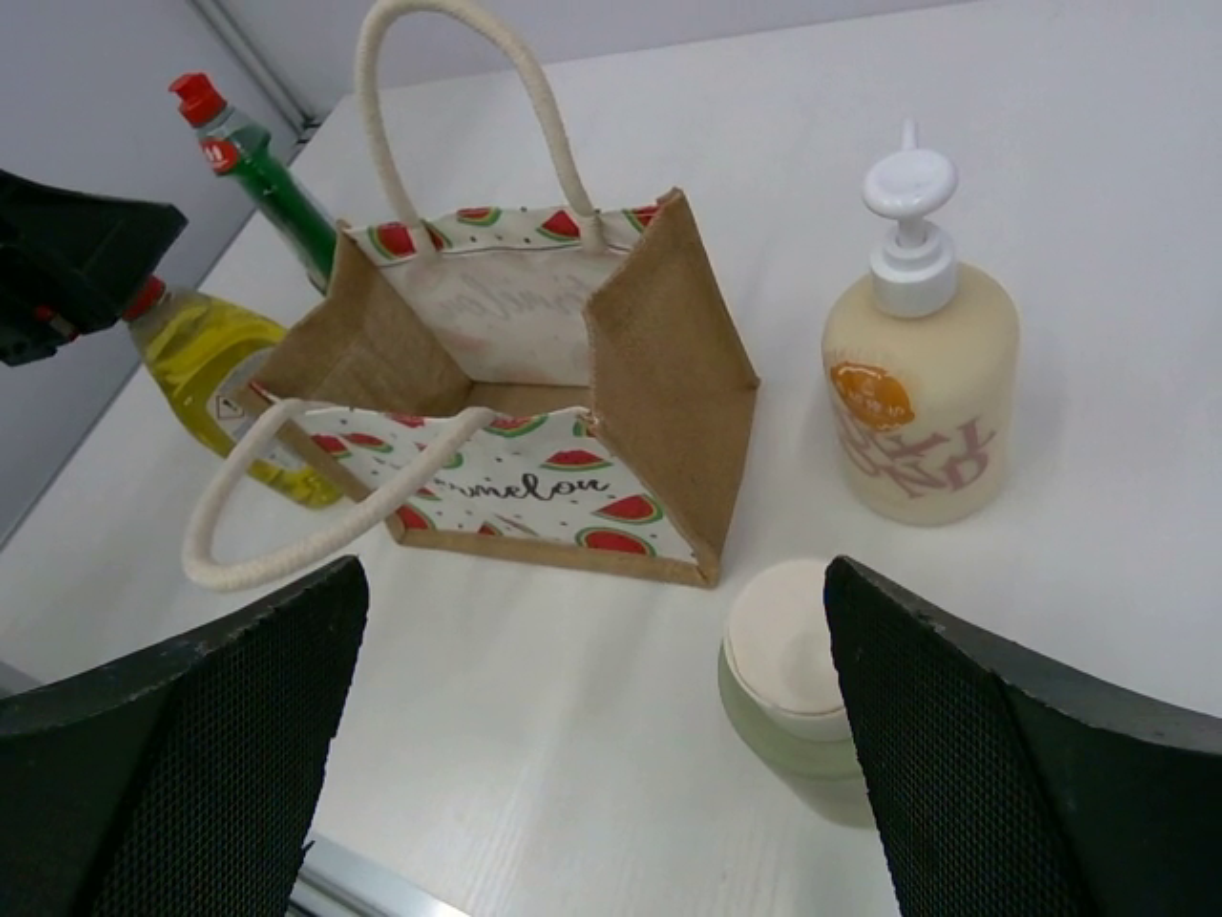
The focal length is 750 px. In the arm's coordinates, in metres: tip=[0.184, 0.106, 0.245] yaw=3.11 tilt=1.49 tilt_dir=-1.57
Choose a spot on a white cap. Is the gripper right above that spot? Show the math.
White cap: pixel (787, 671)
Where the gripper would land: (728, 729)
Error right in the picture ≈ 0.025 m
Error up in the picture ≈ 0.005 m
Picture right, in the arm's axes = (cos(yaw), sin(yaw)) = (cos(3.11), sin(3.11)) = (-1.000, 0.032)
Picture up, in the arm's axes = (-sin(yaw), cos(yaw)) = (-0.032, -1.000)
Move = error right · picture right + error up · picture up = 0.025 · (-1.000, 0.032) + 0.005 · (-0.032, -1.000) = (-0.025, -0.004) m
Goal = tip + move = (0.184, 0.106) + (-0.025, -0.004) = (0.159, 0.102) m
Length of the move = √((-0.025)² + (-0.004)²) = 0.025 m
Lined up (within 0.02 m)? 0.025 ≥ 0.02, so no
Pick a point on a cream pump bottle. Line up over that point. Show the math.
Cream pump bottle: pixel (921, 383)
Where the gripper would land: (728, 729)
Error right in the picture ≈ 0.086 m
Error up in the picture ≈ 0.120 m
Picture right, in the arm's axes = (cos(yaw), sin(yaw)) = (cos(3.11), sin(3.11)) = (-1.000, 0.032)
Picture up, in the arm's axes = (-sin(yaw), cos(yaw)) = (-0.032, -1.000)
Move = error right · picture right + error up · picture up = 0.086 · (-1.000, 0.032) + 0.120 · (-0.032, -1.000) = (-0.090, -0.117) m
Goal = tip + move = (0.184, 0.106) + (-0.090, -0.117) = (0.094, -0.011) m
Length of the move = √((-0.090)² + (-0.117)²) = 0.148 m
Lined up already (within 0.02 m)? 0.148 ≥ 0.02, so no
